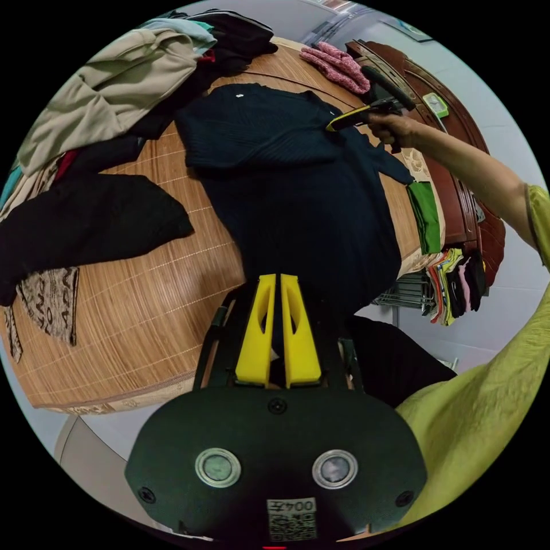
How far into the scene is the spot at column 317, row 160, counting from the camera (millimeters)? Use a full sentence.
From the viewpoint of this photo, the spot at column 317, row 160 is 358 millimeters away.
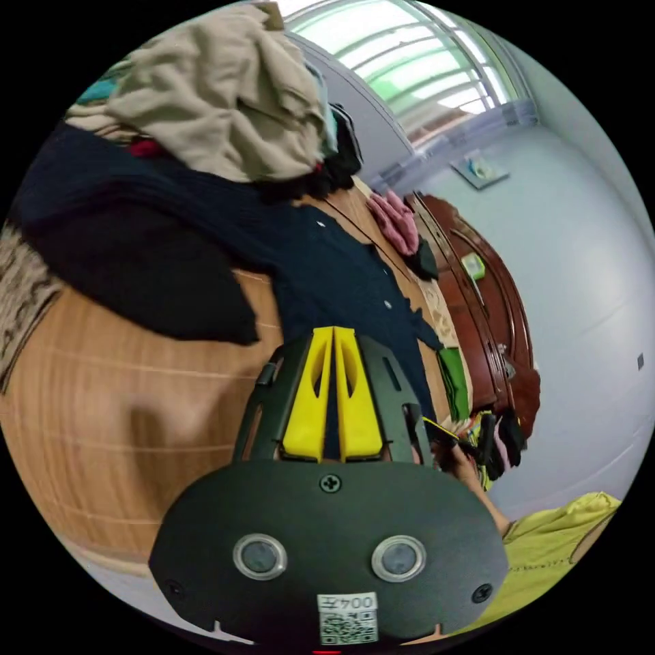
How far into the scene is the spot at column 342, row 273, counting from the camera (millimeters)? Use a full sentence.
From the viewpoint of this photo, the spot at column 342, row 273 is 473 millimeters away.
